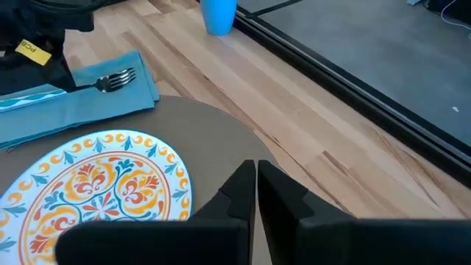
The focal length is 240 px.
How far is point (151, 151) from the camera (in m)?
0.300
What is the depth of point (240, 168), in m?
0.092
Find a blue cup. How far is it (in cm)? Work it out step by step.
Location: (219, 13)
Edge pixels: (203, 17), (233, 17)
Span in the image = 233 - 203 = 30 px
True span: about 6.0 cm
Distance from the camera = focal length * true span / span in the image = 240 * 6.0 / 30 = 48.0 cm
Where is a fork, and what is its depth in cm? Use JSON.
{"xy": [110, 83], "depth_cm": 37.2}
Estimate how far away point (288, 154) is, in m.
0.319
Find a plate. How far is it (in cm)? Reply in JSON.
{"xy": [112, 177], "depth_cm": 28.1}
